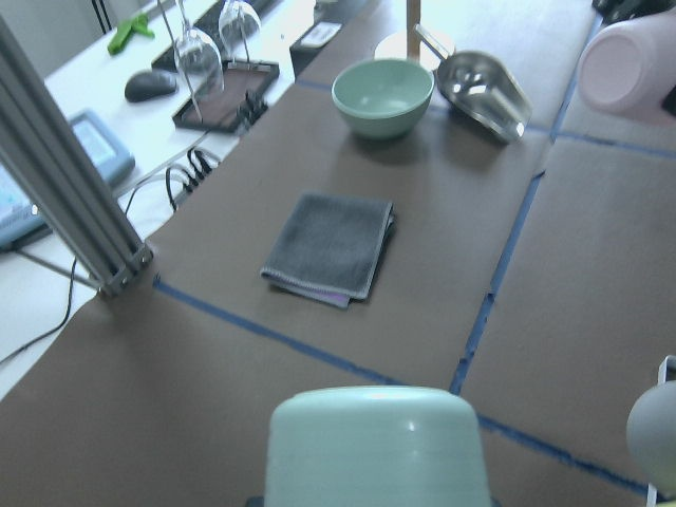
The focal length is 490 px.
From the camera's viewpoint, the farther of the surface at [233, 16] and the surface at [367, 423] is the surface at [233, 16].
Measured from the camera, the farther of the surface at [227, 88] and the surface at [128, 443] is the surface at [227, 88].
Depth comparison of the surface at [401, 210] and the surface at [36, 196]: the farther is the surface at [401, 210].
